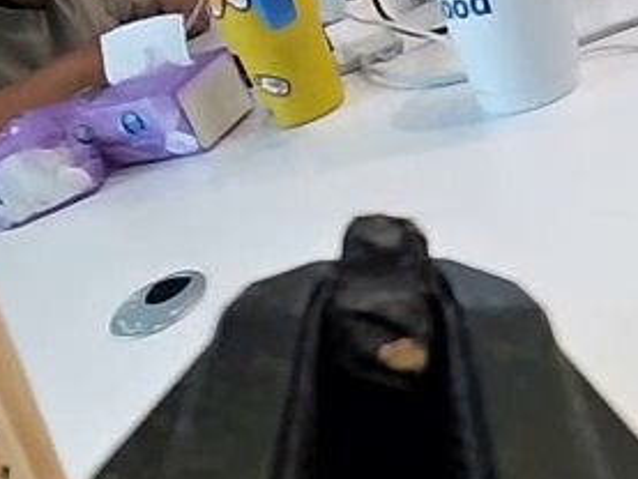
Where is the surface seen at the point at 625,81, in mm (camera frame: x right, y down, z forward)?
(184, -95, 412)

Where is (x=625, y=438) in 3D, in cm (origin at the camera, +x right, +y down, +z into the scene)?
(2.9, 1.9, 6.3)

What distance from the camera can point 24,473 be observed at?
0.166 m

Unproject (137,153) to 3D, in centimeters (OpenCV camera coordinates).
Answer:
(-16.6, -7.9, 65.5)

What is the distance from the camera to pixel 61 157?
0.637 meters

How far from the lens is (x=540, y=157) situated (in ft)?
1.225

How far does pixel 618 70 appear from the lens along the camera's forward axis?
0.430 m

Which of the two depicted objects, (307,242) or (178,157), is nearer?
(307,242)

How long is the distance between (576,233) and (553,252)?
0.049ft

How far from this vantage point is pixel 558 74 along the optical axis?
424 millimetres

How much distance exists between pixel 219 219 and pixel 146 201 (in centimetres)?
11.7

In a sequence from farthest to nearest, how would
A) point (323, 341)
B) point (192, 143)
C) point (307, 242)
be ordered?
point (192, 143), point (307, 242), point (323, 341)

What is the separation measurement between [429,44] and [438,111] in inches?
6.70

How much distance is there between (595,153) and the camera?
35.5 cm

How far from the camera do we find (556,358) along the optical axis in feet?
0.231

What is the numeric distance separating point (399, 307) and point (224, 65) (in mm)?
607

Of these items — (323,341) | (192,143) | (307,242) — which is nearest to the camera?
(323,341)

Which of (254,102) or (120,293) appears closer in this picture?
(120,293)

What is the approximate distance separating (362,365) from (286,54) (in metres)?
0.509

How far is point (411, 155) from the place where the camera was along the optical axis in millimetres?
442

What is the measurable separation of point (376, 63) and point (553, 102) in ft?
0.815

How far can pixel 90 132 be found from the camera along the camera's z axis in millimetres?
664
